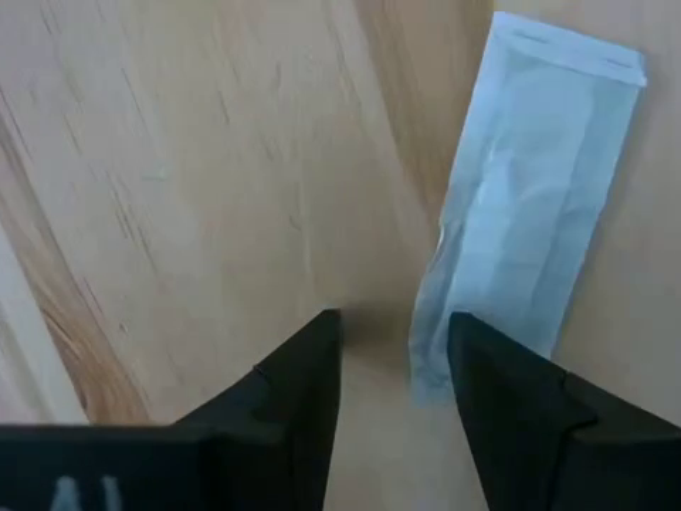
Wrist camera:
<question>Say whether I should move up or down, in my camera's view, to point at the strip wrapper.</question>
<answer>Up.</answer>
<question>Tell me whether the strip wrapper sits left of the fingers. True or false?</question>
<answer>False.</answer>
